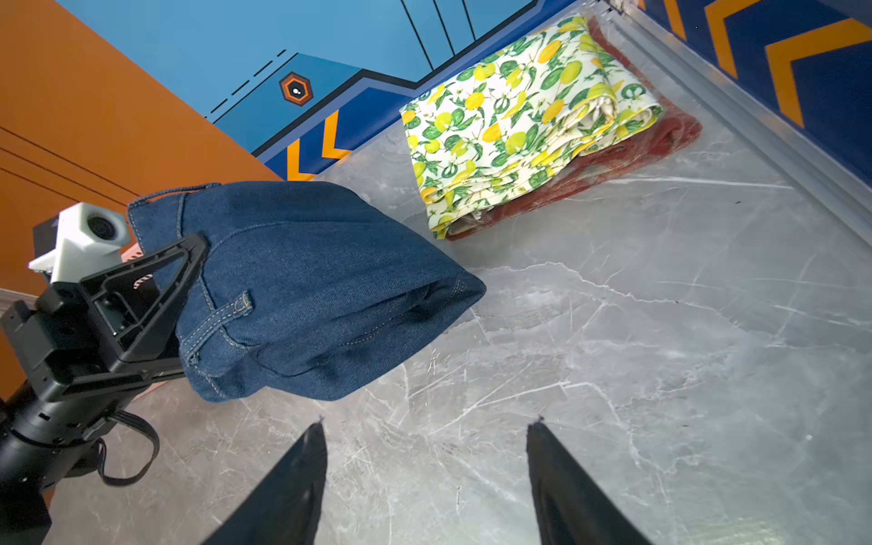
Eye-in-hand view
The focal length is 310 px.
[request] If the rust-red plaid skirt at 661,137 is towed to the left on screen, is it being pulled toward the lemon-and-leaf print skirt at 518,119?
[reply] yes
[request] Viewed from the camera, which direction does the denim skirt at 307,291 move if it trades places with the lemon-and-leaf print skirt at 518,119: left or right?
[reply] right
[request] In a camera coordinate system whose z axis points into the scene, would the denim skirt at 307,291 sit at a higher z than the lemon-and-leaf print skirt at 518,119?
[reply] no
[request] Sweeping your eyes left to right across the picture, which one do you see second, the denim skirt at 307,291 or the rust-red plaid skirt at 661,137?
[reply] the rust-red plaid skirt
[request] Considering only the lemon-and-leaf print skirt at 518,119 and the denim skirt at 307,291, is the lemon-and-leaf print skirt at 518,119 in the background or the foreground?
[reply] the background
